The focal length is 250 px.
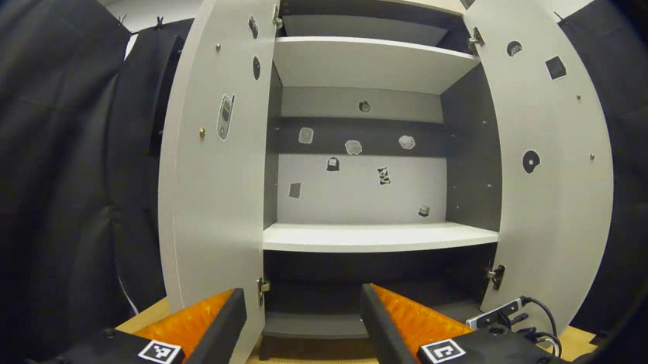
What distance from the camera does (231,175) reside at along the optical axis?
0.26 m

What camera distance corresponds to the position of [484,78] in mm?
431

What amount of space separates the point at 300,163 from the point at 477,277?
0.59 metres

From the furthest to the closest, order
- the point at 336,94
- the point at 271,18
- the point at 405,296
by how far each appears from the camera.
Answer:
the point at 336,94 > the point at 405,296 > the point at 271,18

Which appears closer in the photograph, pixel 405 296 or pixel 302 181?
pixel 405 296

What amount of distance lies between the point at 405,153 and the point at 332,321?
1.787 feet

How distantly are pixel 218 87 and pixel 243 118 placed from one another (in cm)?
8.5

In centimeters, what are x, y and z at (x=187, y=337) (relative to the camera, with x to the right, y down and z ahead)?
(-6.1, 8.4, 8.1)

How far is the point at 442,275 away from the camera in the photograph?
0.64 m

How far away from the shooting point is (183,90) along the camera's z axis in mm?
151

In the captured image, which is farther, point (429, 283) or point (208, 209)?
point (429, 283)

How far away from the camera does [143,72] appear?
31.13 inches

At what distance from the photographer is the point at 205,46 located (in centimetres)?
16.8

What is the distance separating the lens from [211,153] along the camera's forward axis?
207 millimetres

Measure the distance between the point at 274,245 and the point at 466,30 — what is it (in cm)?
72.8

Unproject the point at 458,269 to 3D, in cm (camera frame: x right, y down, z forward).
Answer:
(36.4, 26.5, 55.4)

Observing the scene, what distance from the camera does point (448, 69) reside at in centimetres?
51.4

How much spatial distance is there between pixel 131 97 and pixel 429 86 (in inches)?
44.97

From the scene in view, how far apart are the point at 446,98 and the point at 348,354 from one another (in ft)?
2.72

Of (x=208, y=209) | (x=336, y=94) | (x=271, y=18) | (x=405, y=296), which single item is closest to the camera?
(x=208, y=209)

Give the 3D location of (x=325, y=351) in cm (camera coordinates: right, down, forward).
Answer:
(1.6, 45.5, 45.4)

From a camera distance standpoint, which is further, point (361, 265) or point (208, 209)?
point (361, 265)

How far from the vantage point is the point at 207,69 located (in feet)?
0.59
